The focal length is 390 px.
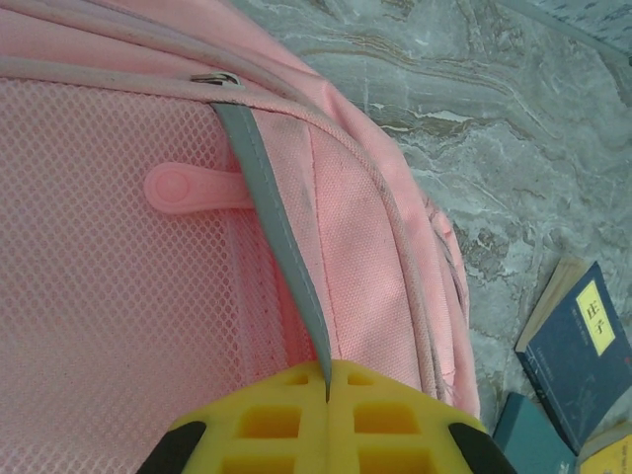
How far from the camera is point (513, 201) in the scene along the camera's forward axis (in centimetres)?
36.2

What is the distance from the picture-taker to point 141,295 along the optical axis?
9.5 cm

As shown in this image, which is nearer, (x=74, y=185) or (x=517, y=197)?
(x=74, y=185)

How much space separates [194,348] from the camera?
10.1 centimetres

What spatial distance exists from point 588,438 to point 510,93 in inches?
16.66

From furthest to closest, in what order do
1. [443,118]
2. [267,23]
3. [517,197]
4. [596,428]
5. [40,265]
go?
[596,428]
[517,197]
[443,118]
[267,23]
[40,265]

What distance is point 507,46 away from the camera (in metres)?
0.354

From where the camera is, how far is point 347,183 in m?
0.128

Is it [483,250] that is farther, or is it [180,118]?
[483,250]

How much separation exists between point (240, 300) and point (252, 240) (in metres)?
0.017

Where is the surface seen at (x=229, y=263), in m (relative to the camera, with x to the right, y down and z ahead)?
(-0.025, 0.007, 0.105)

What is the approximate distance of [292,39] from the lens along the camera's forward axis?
0.222 m

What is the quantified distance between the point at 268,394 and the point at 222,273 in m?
0.041

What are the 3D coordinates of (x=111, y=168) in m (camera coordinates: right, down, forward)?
(-0.050, -0.017, 0.092)

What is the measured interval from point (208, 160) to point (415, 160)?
0.687 ft

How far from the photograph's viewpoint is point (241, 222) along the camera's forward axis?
0.346 feet

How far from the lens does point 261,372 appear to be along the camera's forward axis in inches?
4.15

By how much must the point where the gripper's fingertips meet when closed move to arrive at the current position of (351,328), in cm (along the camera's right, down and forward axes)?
(0.8, -0.7, 2.7)

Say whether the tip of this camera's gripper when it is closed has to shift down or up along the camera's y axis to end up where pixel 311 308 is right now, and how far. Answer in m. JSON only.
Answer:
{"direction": "up", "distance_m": 0.020}

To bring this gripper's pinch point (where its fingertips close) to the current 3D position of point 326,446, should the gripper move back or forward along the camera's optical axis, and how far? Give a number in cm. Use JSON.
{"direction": "back", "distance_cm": 3.6}

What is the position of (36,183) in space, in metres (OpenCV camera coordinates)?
(-0.063, -0.012, 0.085)

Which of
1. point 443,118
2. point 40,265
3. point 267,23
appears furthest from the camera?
point 443,118

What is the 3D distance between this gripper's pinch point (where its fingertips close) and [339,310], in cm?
3.0

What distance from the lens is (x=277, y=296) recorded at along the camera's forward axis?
107 millimetres

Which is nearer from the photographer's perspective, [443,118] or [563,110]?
[443,118]
